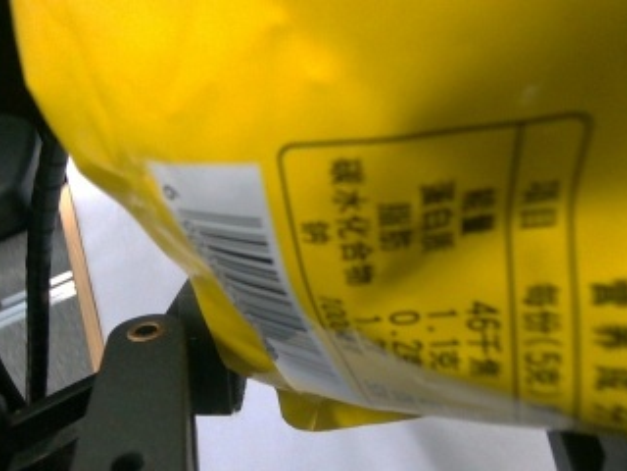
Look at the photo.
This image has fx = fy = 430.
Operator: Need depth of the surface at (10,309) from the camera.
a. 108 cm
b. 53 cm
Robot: a
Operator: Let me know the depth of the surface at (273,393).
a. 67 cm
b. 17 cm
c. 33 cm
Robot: b
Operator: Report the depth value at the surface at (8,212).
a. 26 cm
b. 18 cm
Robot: b
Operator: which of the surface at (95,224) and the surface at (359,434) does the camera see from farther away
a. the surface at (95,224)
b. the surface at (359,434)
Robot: a
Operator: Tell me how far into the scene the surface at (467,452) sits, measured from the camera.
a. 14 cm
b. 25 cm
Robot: a
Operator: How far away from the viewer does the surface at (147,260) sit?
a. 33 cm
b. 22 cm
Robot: b
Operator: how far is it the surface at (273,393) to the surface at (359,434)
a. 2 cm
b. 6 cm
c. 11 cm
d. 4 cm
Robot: d
